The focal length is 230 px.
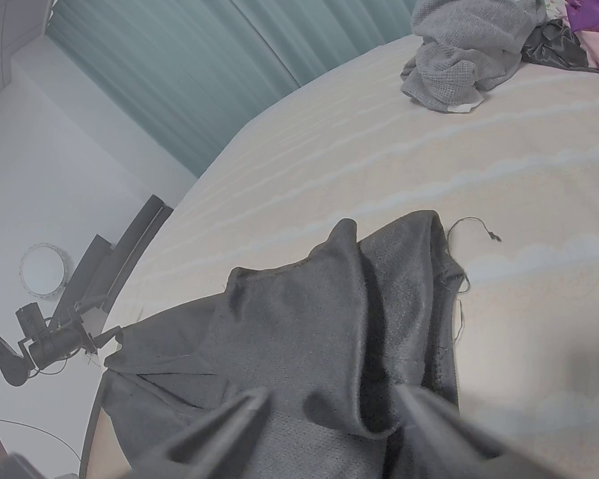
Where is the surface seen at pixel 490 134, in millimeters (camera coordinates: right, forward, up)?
(161, 155, 99)

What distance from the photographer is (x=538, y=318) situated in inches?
2.68

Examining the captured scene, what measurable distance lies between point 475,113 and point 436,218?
0.170 metres

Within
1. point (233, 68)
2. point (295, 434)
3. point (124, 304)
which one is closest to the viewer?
point (295, 434)

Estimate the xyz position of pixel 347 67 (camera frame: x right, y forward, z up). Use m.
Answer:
(0.172, 0.819, 0.698)

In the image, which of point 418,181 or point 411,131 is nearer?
point 418,181

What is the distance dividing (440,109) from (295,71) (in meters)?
1.504

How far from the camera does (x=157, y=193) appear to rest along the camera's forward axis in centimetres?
227.4

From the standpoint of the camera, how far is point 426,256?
104mm

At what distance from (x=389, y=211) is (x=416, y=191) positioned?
2.7 cm

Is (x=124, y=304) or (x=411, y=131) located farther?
(x=124, y=304)

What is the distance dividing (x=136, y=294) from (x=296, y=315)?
0.678m

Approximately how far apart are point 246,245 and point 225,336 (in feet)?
0.438

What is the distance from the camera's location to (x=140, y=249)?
78.32 inches

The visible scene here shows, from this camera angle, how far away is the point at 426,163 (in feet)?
0.590

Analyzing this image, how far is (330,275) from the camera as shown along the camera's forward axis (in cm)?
14.4

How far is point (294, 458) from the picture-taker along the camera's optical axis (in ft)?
0.279

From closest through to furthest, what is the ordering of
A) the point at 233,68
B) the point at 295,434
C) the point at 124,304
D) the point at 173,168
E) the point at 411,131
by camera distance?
the point at 295,434, the point at 411,131, the point at 124,304, the point at 233,68, the point at 173,168

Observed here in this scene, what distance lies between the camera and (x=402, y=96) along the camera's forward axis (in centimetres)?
30.2

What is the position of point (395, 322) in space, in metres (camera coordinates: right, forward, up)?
(0.046, 0.101, -0.040)

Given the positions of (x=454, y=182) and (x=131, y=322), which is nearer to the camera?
(x=454, y=182)

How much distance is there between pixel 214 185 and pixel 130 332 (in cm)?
46.5

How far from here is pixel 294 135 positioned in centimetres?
49.1
